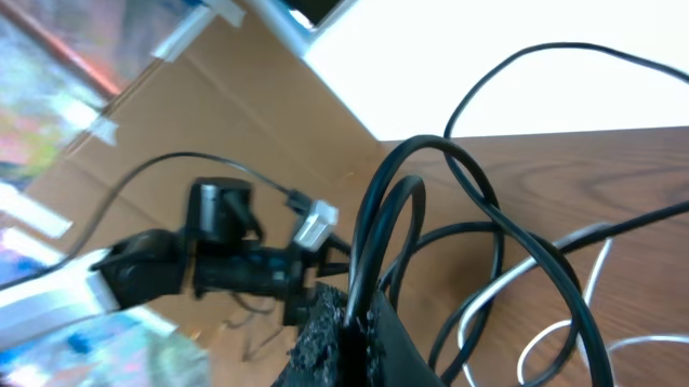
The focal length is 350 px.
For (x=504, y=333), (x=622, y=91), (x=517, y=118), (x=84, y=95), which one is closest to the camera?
(x=504, y=333)

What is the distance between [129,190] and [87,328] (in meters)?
0.372

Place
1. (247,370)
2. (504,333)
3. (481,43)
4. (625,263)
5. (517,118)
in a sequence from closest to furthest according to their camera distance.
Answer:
1. (625,263)
2. (504,333)
3. (481,43)
4. (517,118)
5. (247,370)

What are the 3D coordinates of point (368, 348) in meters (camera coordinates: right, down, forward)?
(0.005, 0.030, 0.067)

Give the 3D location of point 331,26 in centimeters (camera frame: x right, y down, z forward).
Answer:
(-3.0, -38.3, 80.0)

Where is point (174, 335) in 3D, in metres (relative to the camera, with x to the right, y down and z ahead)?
(-0.478, 0.401, 0.980)

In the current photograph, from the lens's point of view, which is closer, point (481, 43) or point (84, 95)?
point (481, 43)

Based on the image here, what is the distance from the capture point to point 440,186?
710 mm

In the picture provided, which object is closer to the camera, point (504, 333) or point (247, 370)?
point (504, 333)

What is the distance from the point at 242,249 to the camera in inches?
15.43

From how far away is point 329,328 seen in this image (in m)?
0.076

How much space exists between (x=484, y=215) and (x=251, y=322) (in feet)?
2.106

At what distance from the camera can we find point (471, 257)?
0.523 m

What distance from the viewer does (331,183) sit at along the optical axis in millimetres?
1097

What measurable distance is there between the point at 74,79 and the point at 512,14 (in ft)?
3.124

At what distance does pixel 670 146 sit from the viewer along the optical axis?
16.55 inches

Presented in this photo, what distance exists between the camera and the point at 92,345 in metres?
0.904

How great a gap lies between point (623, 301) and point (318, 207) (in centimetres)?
31.6

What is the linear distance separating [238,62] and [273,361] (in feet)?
2.478

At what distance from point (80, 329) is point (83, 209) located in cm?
31.2

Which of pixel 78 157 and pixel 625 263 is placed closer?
pixel 625 263

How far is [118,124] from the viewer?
867 millimetres

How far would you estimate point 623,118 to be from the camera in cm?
47.1
